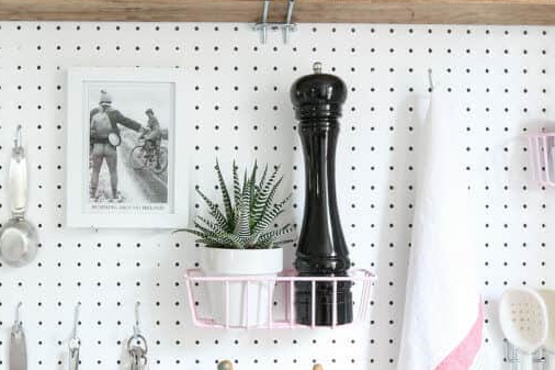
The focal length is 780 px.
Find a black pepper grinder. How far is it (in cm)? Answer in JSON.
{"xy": [320, 202], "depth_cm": 95.8}
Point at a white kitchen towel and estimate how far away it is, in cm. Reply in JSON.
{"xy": [444, 328], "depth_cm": 96.9}
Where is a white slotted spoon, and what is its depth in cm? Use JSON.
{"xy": [528, 340], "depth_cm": 101.3}
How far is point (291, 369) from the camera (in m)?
1.028
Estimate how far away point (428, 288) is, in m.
0.975
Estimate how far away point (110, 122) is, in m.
1.015
